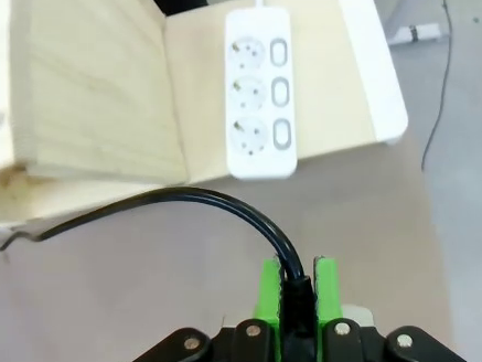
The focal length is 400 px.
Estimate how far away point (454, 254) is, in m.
1.380
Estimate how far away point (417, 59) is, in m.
1.429
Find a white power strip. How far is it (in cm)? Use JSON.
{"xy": [259, 92], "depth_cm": 38.9}
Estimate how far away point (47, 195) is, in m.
0.404
